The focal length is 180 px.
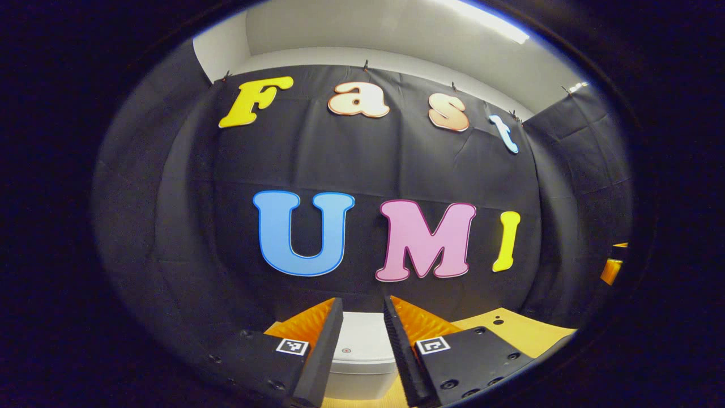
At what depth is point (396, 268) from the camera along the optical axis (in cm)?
57.3

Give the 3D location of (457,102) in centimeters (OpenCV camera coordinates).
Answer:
(43.7, -56.9, 62.0)

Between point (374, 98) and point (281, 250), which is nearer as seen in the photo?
point (281, 250)

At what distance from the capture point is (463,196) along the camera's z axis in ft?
1.961

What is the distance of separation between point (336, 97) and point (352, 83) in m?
0.126

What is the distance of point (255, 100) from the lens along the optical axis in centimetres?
54.1

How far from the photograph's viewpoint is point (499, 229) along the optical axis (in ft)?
1.936

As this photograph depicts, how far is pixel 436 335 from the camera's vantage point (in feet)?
0.219

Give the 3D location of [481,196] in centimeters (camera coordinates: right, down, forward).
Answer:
(45.9, -5.6, 59.7)

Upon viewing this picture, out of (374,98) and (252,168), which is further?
(374,98)

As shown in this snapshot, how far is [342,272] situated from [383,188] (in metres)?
0.340

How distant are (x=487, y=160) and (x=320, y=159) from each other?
664mm

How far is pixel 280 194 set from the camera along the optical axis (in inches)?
21.17

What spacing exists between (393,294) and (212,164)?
2.944 ft

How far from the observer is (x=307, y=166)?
55.7 centimetres

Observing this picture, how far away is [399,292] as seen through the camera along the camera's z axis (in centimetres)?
57.9

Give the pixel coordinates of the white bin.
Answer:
(362, 346)
